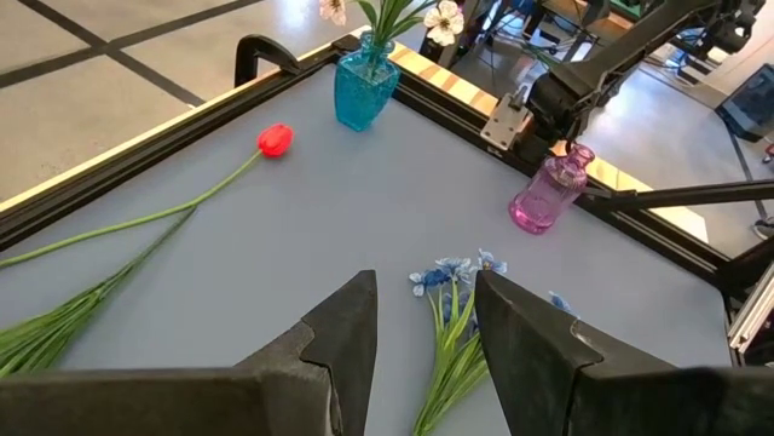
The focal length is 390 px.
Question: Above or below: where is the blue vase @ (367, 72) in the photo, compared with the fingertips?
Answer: above

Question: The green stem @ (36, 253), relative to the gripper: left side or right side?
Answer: left

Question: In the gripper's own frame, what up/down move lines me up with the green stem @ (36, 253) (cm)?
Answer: 8.2 down

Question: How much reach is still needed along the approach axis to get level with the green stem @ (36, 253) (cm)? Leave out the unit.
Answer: 20.3

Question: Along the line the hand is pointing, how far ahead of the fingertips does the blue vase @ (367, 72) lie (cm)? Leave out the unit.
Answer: 44.3

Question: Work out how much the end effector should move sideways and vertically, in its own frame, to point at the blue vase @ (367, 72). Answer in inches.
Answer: 1.7 left, 2.6 up

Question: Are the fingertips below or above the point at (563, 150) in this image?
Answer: below

